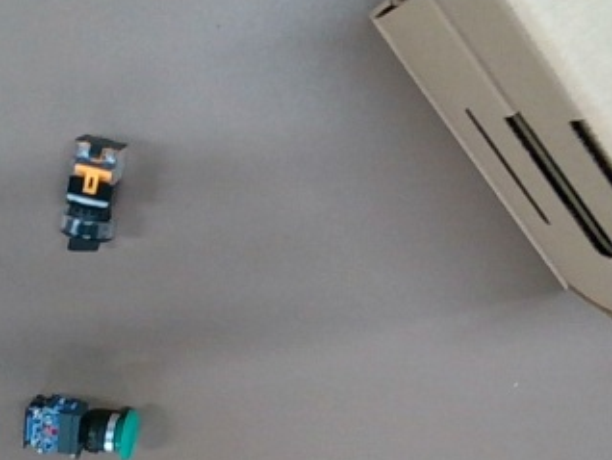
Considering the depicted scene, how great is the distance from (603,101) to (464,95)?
0.153 meters

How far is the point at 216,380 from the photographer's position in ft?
1.803

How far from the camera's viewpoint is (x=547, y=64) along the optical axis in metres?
0.278

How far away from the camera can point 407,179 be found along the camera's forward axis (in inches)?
20.93

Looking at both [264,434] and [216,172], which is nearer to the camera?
[216,172]

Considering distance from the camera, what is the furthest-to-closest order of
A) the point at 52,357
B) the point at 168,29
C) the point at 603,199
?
1. the point at 52,357
2. the point at 168,29
3. the point at 603,199

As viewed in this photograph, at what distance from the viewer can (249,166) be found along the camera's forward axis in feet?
1.718

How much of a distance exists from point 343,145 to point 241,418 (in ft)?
0.711

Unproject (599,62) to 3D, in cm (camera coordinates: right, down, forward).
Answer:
(10.3, -5.8, 27.4)

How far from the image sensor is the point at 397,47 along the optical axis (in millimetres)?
504

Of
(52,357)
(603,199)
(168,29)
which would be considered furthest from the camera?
(52,357)

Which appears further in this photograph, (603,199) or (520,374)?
(520,374)

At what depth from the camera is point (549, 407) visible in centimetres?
56.8

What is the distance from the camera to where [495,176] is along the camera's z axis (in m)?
0.507

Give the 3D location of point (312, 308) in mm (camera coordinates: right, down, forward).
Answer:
(5, 59, 544)

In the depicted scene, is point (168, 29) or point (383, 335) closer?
point (168, 29)

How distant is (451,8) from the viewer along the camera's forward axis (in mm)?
334

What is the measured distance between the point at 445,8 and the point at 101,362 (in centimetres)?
35.1

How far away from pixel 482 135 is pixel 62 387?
34.7cm

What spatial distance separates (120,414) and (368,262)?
0.698 ft

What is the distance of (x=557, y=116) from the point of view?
308 mm

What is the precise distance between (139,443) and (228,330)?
0.115 meters

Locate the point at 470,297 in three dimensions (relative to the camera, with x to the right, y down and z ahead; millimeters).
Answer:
(120, 50, 549)
